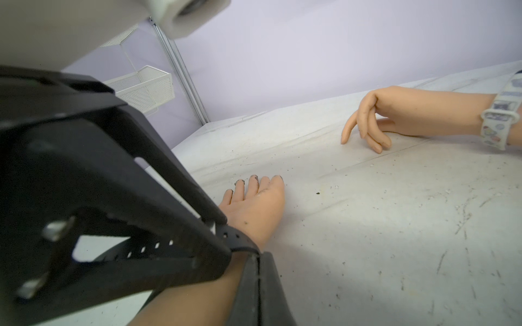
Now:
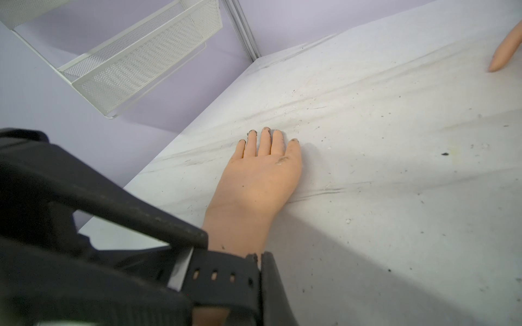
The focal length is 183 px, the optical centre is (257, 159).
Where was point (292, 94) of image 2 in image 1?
[231, 153]
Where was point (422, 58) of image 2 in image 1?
[312, 133]
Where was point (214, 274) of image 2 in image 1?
moved
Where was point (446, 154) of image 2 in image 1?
[318, 193]
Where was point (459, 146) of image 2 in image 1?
[325, 188]
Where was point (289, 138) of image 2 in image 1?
[224, 188]
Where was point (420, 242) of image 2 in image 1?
[300, 252]
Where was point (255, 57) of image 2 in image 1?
[205, 122]
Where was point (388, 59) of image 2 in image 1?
[295, 132]
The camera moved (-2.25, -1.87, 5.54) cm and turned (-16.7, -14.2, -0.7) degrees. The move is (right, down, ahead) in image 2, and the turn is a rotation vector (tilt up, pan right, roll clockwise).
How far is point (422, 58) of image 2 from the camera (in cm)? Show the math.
Match in image 1: (312, 133)
Lens distortion: small, but non-square pixels can throw off triangulation
Depth ≈ 23.3 cm
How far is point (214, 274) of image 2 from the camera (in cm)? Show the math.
Match in image 1: it moved, so can't triangulate
Depth ≈ 6.9 cm
